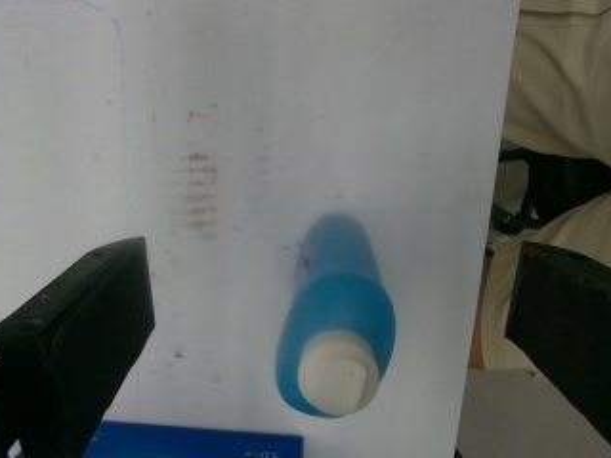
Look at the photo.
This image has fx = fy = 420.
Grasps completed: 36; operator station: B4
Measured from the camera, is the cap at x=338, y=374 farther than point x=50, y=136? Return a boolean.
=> False
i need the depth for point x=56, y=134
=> ~33.7 cm
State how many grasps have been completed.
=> 36 grasps have been completed.
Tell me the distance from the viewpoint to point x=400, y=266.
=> ~35.4 cm
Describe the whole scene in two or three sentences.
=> A blue bottle with a white cap stands on a white surface marked with brown smudges, seen from above between two dark gripper fingers. Part of a flat blue object with white lettering shows along the bottom edge. Beige fabric and something black are visible past the surface on the right.
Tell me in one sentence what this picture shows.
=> The picture shows a top-down view of a blue, white-capped bottle on a smudged white surface, with dark gripper fingers at the left and right edges.
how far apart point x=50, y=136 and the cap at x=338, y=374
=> ~32.0 cm
